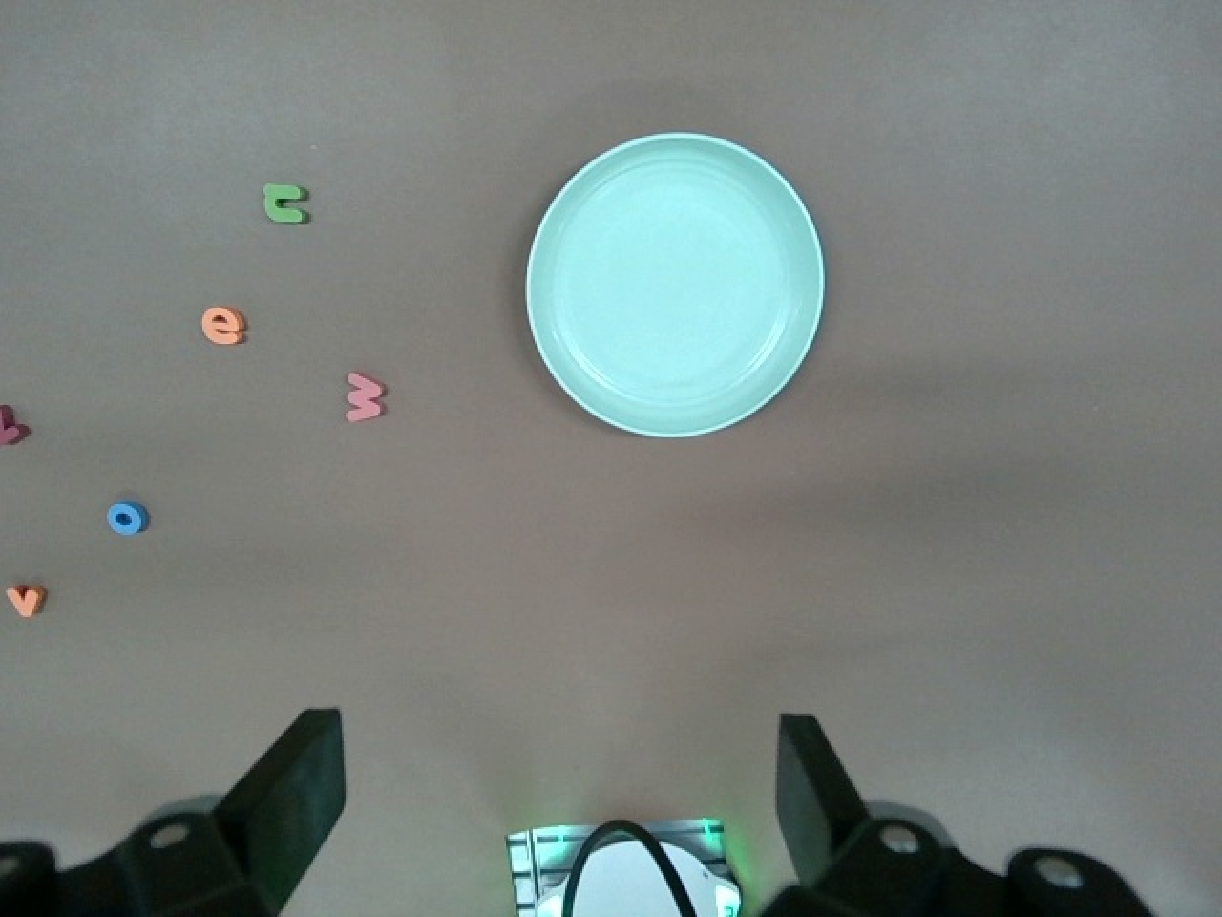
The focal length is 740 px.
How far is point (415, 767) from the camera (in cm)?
63.6
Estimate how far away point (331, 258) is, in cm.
50.0
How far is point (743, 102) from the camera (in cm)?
47.6
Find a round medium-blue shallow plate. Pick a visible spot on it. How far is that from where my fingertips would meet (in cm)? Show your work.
Where the fingertips would meet: at (567, 730), depth: about 16.4 cm
Round medium-blue shallow plate: at (676, 258), depth: about 50.1 cm
Ahead = object depth - fingertip depth = 50.1 - 16.4 = 33.7 cm
Right of the fingertips: about 5.2 cm
Down from the fingertips: about -19.7 cm
Total distance = sqrt(ahead^2 + right^2 + down^2) = sqrt(33.7^2 + 5.2^2 + (-19.7)^2) = 39.4 cm
